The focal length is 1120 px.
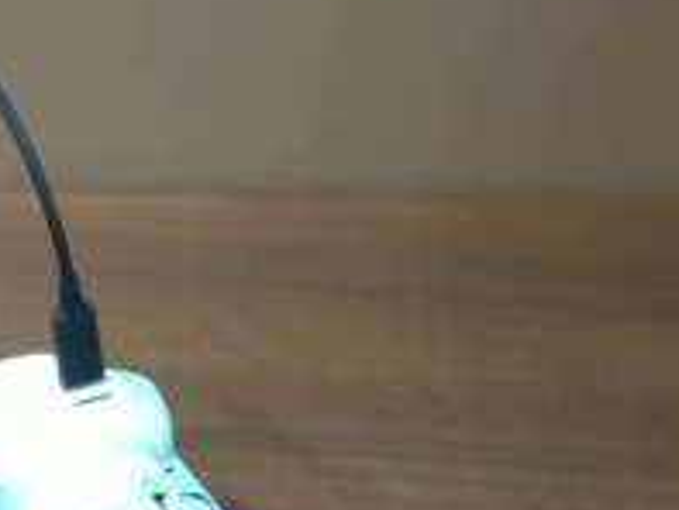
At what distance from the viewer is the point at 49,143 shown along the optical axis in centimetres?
62.6

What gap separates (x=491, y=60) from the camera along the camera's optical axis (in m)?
0.63

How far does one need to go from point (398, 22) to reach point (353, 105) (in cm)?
5.2

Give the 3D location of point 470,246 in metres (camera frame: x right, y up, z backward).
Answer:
(0.064, 0.005, -0.598)

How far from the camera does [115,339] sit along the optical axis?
49.3 centimetres

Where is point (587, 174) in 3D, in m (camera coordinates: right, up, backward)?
(0.136, 0.046, -0.664)

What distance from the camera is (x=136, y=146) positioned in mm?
632

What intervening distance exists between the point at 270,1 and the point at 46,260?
0.18 m

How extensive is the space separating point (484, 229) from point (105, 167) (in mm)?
215

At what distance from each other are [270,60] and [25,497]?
1.141 feet

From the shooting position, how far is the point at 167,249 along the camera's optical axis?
574 millimetres

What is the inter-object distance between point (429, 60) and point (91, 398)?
0.34 meters

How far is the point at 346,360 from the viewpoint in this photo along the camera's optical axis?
48.9 centimetres

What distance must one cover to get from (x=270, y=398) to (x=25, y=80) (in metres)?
0.26

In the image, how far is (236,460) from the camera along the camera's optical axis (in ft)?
1.38

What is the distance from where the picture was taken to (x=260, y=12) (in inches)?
23.73

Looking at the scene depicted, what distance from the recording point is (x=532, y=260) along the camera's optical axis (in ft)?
1.92

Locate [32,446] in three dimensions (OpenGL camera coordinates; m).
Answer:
(-0.092, -0.057, -0.326)
